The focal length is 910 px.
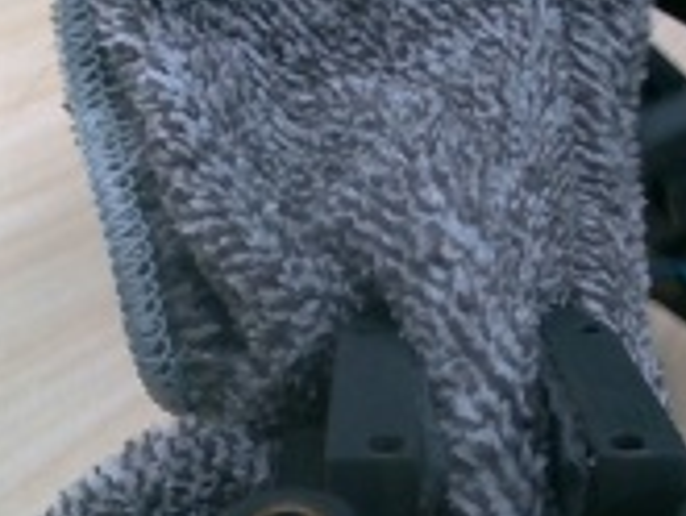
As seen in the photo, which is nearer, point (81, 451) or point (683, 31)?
point (81, 451)

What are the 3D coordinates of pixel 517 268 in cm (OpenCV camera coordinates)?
(1.9, 0.1, 9.6)

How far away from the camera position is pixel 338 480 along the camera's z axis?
7.5cm

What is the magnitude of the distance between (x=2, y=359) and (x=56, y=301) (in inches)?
0.94

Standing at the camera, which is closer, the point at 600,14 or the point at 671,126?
the point at 600,14

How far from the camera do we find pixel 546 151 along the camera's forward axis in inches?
4.10

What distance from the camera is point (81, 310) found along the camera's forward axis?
9.81 inches

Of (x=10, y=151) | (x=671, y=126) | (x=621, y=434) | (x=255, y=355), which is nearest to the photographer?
(x=621, y=434)

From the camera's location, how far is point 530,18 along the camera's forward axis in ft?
0.37

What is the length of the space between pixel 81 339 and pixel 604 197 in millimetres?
169

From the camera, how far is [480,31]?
11.2 cm

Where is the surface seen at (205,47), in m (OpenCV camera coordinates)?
(-0.016, -0.024, 0.107)

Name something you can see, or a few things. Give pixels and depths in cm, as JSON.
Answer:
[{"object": "grey cloth", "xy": [376, 97], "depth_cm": 10.9}]

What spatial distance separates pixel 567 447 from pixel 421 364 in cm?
1.7

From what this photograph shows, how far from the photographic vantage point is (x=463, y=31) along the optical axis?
0.11 meters

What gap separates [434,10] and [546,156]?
2.5 cm

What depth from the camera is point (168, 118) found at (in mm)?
101

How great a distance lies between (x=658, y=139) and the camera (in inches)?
5.67
